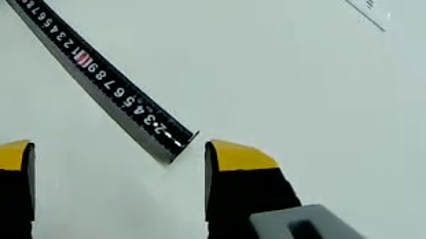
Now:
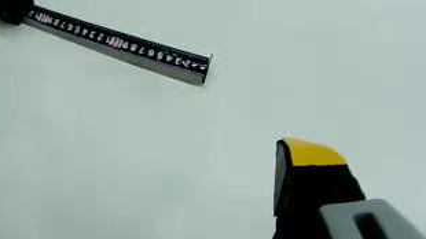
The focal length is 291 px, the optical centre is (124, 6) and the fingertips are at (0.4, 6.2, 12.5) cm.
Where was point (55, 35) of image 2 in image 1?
[23, 19]
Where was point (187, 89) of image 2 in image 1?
[144, 162]
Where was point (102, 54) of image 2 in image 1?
[62, 67]
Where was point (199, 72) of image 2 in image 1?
[169, 149]
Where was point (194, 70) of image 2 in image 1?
[163, 143]
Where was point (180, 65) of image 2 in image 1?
[149, 127]
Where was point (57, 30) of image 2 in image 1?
[26, 15]
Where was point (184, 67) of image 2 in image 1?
[153, 134]
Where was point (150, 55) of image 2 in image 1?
[116, 96]
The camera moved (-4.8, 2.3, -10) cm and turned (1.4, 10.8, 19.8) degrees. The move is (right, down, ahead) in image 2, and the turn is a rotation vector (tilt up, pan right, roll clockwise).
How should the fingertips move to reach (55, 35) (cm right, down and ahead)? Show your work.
In image 1: (23, 19)
Lens distortion: small
Corrected for the turn = (23, 19) rotated by (-1.4, -10.8, -19.8) degrees = (-30, 74)
Disparity in x = -30 − 55 = -85 px
Pixels from centre = -30 − 124 = -154 px
Depth = (focal length × move right − pixels from centre × move ahead) ÷ disparity = (291 × (-4.8) − (-154) × (-10)) ÷ (-85) = (-1396.8 − 1540) ÷ (-85) = -2936.8 ÷ (-85) = 34.6 cm
Right of the camera ≈ -8.4 cm
Down from the camera ≈ 3.5 cm
Offset = (right, down, depth) − fingertips = (-8.4, 3.5, 34.6) − (0.4, 6.2, 12.5) = (-8.8, -2.7, 22.1) cm
Between the fingers? no
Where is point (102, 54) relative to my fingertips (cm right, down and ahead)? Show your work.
In image 1: (62, 67)
Lens distortion: small
Corrected for the turn = (62, 67) rotated by (-1.4, -10.8, -19.8) degrees = (30, 106)
Disparity in x = 30 − 102 = -72 px
Pixels from centre = 30 − 124 = -94 px
Depth = (focal length × move right − pixels from centre × move ahead) ÷ disparity = (291 × (-4.8) − (-94) × (-10)) ÷ (-72) = (-1396.8 − 940) ÷ (-72) = -2336.8 ÷ (-72) = 32.5 cm
Right of the camera = (x − centre x) × depth ÷ focal length = (102 − 124) × 32.5 ÷ 291 = -2.5 cm
Down from the camera = (y − centre y) × depth ÷ focal length = (54 − 6) × 32.5 ÷ 291 = 5.4 cm
Offset = (right, down, depth) − fingertips = (-2.5, 5.4, 32.5) − (0.4, 6.2, 12.5) = (-2.9, -0.8, 20.0) cm
Between the fingers? no
